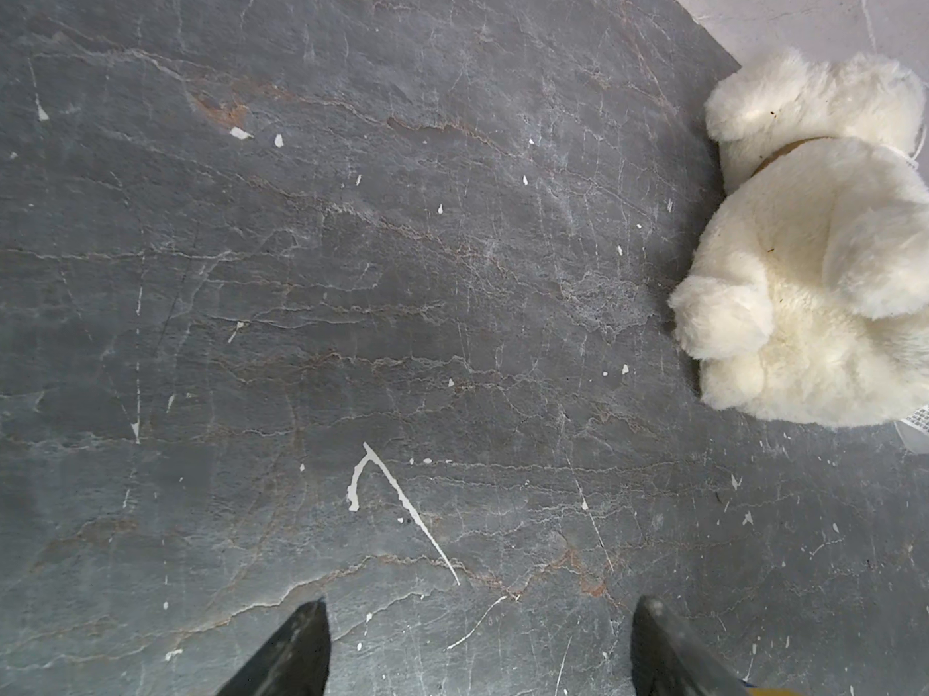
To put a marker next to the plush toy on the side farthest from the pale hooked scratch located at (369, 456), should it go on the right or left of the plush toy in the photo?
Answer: right
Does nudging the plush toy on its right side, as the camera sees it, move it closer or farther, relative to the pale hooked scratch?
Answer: closer
